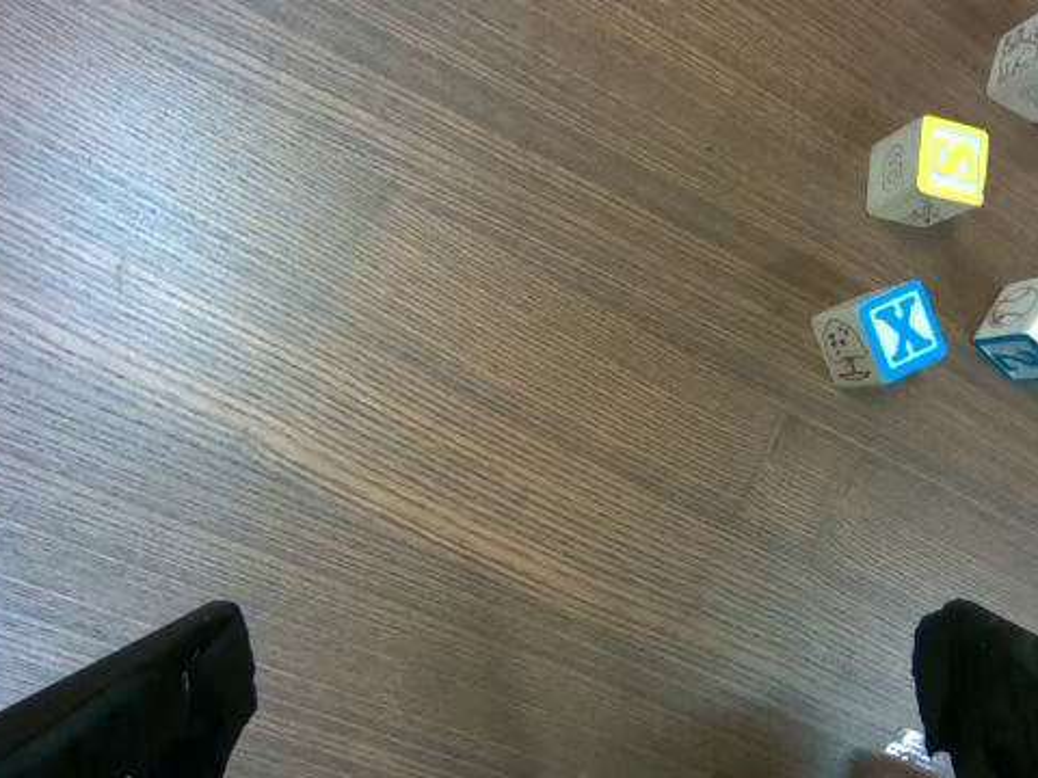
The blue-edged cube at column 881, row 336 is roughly 0.041 m across.
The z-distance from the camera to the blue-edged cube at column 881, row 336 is 0.246 m.
